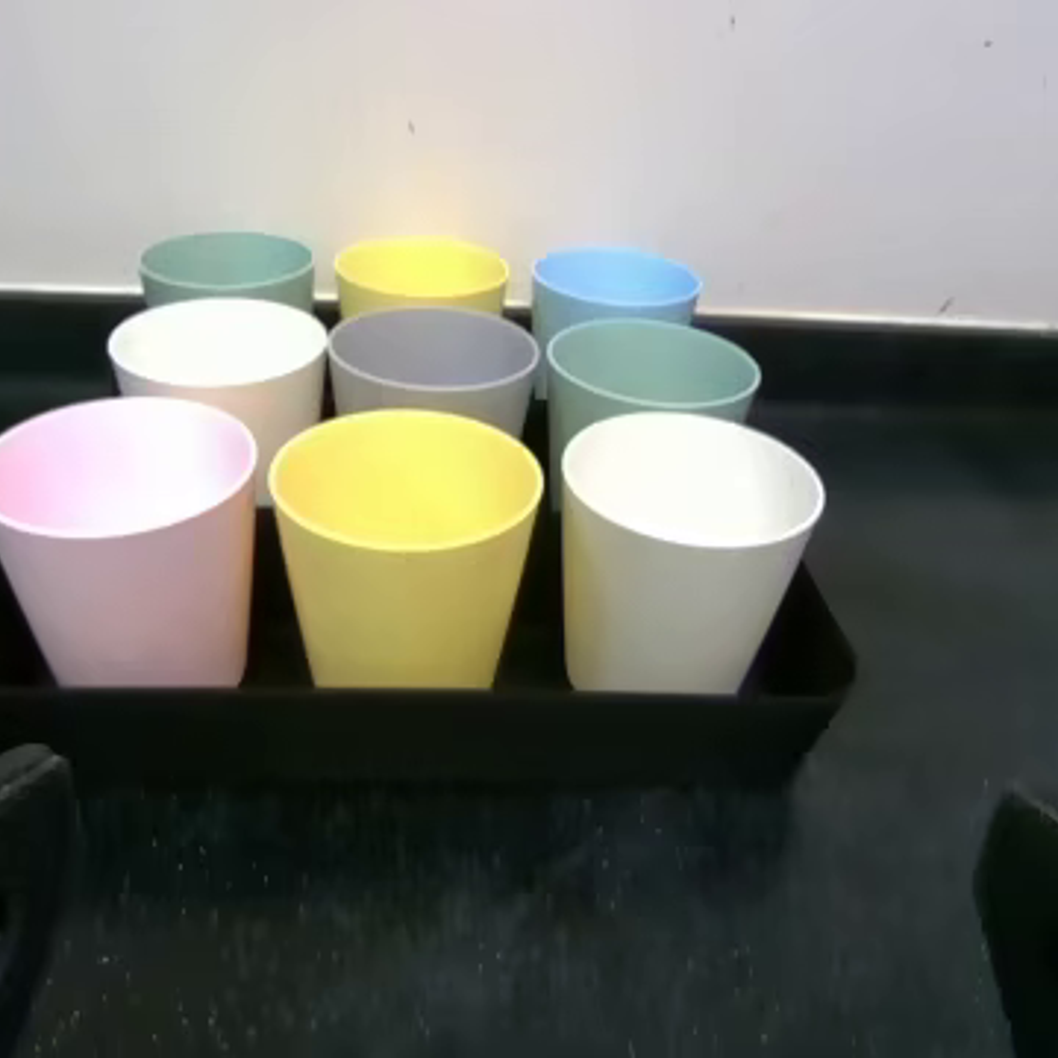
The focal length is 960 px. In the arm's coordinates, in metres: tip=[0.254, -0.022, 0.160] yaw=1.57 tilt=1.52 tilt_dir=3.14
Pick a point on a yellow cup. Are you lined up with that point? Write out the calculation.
Yellow cup: at (407, 559)
Going straight down, the gripper lands: below the picture
Offset right in the picture: about -0.024 m
Offset up in the picture: about 0.136 m
Picture right, in the arm's axes = (cos(yaw), sin(yaw)) = (cos(1.57), sin(1.57)) = (0.001, 1.000)
Picture up, in the arm's axes = (-sin(yaw), cos(yaw)) = (-1.000, 0.001)
Move = offset right * picture right + offset up * picture up = -0.024 * (0.001, 1.000) + 0.136 * (-1.000, 0.001) = (-0.136, -0.024) m
New position = tip + move = (0.254, -0.022) + (-0.136, -0.024) = (0.118, -0.046) m
Length of the move = sqrt((-0.136)^2 + (-0.024)^2) = 0.138 m
Lined up (within 0.02 m)? 0.138 >= 0.02, so no
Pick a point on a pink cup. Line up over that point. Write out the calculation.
Pink cup: at (119, 559)
Going straight down, the gripper lands: below the picture
Offset right in the picture: about -0.098 m
Offset up in the picture: about 0.134 m
Picture right, in the arm's axes = (cos(yaw), sin(yaw)) = (cos(1.57), sin(1.57)) = (0.001, 1.000)
Picture up, in the arm's axes = (-sin(yaw), cos(yaw)) = (-1.000, 0.001)
Move = offset right * picture right + offset up * picture up = -0.098 * (0.001, 1.000) + 0.134 * (-1.000, 0.001) = (-0.134, -0.098) m
New position = tip + move = (0.254, -0.022) + (-0.134, -0.098) = (0.120, -0.120) m
Length of the move = sqrt((-0.134)^2 + (-0.098)^2) = 0.166 m
Lined up to begin with (within 0.02 m)? 0.166 >= 0.02, so no
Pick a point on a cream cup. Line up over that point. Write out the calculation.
Cream cup: at (692, 565)
Going straight down, the gripper lands: below the picture
Offset right in the picture: about 0.049 m
Offset up in the picture: about 0.150 m
Picture right, in the arm's axes = (cos(yaw), sin(yaw)) = (cos(1.57), sin(1.57)) = (0.001, 1.000)
Picture up, in the arm's axes = (-sin(yaw), cos(yaw)) = (-1.000, 0.001)
Move = offset right * picture right + offset up * picture up = 0.049 * (0.001, 1.000) + 0.150 * (-1.000, 0.001) = (-0.150, 0.049) m
New position = tip + move = (0.254, -0.022) + (-0.150, 0.049) = (0.104, 0.027) m
Length of the move = sqrt((-0.150)^2 + 0.049^2) = 0.158 m
Lined up to begin with (within 0.02 m)? 0.158 >= 0.02, so no
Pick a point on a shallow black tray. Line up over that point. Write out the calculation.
Shallow black tray: at (398, 730)
Going straight down, the gripper lands: below the picture
Offset right in the picture: about -0.025 m
Offset up in the picture: about 0.137 m
Picture right, in the arm's axes = (cos(yaw), sin(yaw)) = (cos(1.57), sin(1.57)) = (0.001, 1.000)
Picture up, in the arm's axes = (-sin(yaw), cos(yaw)) = (-1.000, 0.001)
Move = offset right * picture right + offset up * picture up = -0.025 * (0.001, 1.000) + 0.137 * (-1.000, 0.001) = (-0.137, -0.025) m
New position = tip + move = (0.254, -0.022) + (-0.137, -0.025) = (0.117, -0.047) m
Length of the move = sqrt((-0.137)^2 + (-0.025)^2) = 0.139 m
Lined up to begin with (within 0.02 m)? 0.139 >= 0.02, so no
